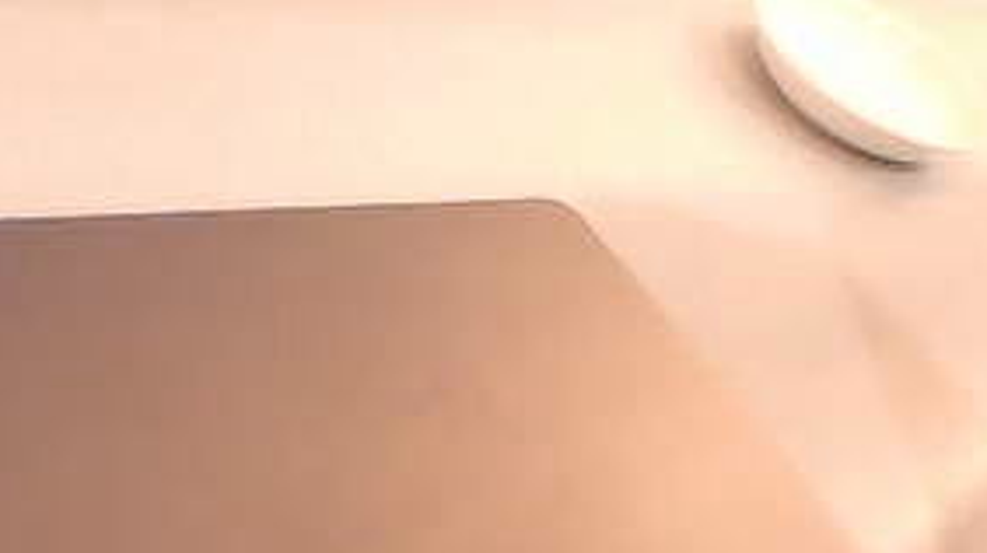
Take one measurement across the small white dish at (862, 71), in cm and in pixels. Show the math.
Physical size ≈ 9.5 cm
Edges: (757, 4), (969, 146)
Size in pixels = √((969 − 757)² + (146 − 4)²) = 255 px
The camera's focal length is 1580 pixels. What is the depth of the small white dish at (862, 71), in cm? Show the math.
Distance = focal length × physical size ÷ size in pixels = 1580 × 9.5 ÷ 255 = 58.9 cm
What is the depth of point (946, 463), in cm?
45.7
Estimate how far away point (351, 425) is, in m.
0.325
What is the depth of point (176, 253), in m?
0.338
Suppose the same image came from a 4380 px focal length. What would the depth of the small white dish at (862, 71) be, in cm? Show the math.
Distance = focal length × physical size ÷ size in pixels = 4380 × 9.5 ÷ 255 = 163.2 cm
